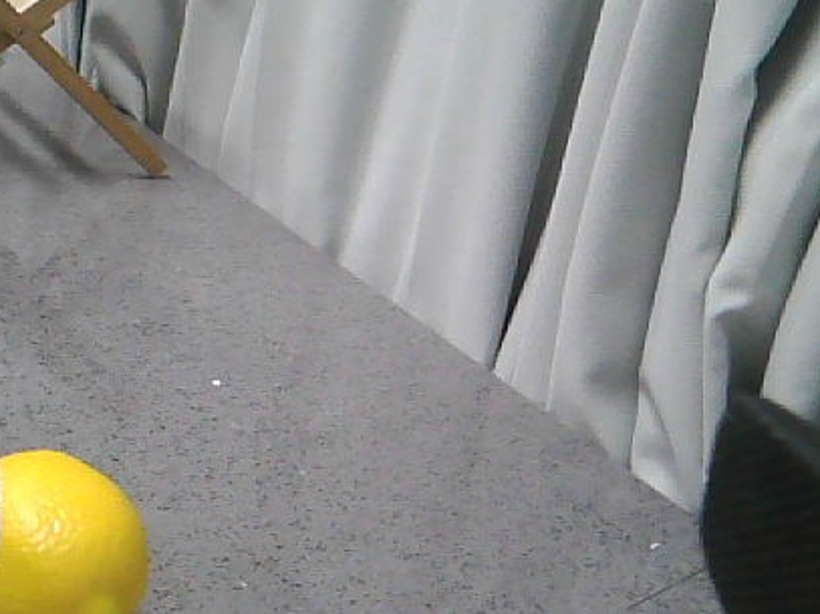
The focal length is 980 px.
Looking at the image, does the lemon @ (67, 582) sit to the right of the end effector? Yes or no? no
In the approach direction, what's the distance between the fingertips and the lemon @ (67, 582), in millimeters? 169 mm
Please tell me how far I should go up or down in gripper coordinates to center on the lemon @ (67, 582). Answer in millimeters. down 166 mm
